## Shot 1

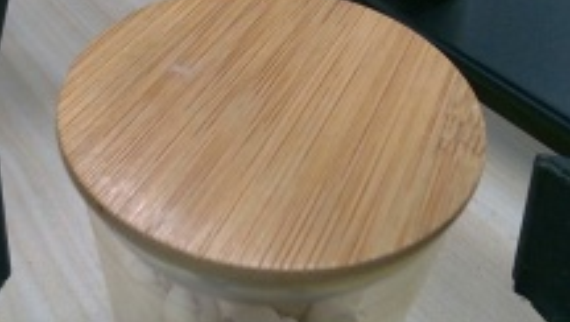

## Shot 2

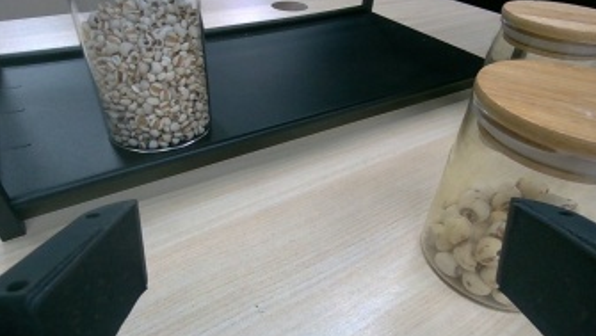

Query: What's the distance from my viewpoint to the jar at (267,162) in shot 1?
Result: 9.6 centimetres or so.
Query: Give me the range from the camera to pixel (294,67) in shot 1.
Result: Around 11.5 centimetres.
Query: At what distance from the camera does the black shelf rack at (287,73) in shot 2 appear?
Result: The black shelf rack at (287,73) in shot 2 sits about 35.0 centimetres away.
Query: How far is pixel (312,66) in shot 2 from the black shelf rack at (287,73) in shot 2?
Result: 3.0 centimetres
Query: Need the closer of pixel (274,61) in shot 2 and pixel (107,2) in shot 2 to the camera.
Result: Looks like pixel (107,2) in shot 2.
